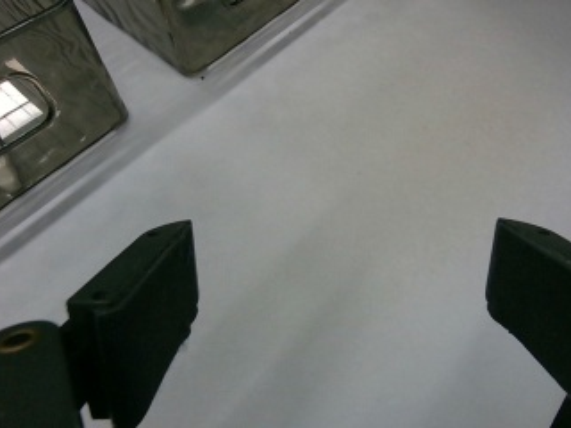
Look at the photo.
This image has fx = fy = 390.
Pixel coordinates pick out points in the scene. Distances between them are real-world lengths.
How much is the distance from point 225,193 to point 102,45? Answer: About 13.9 cm, straight-line.
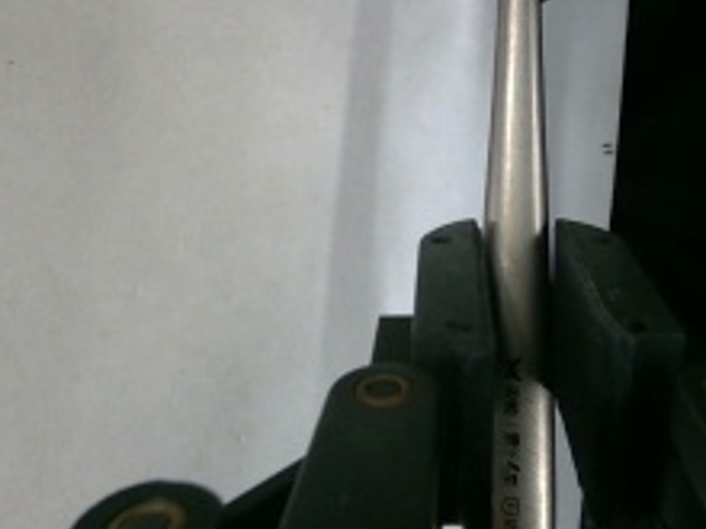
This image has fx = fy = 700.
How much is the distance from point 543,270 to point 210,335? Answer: About 8.8 cm, straight-line.
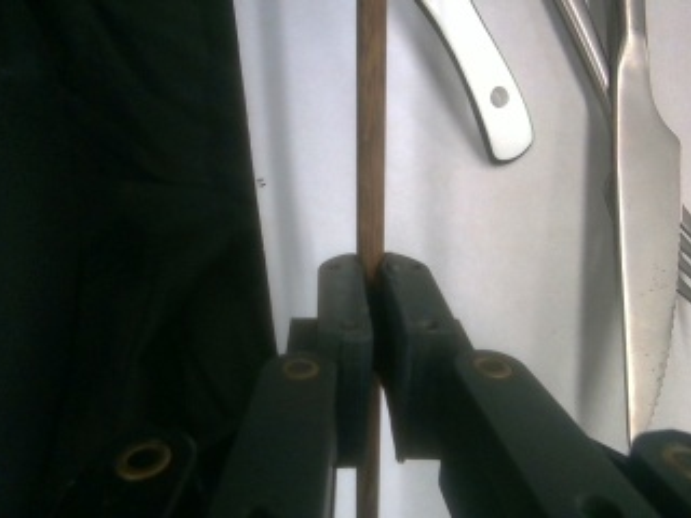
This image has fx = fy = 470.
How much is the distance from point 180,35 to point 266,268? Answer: About 11.2 cm, straight-line.
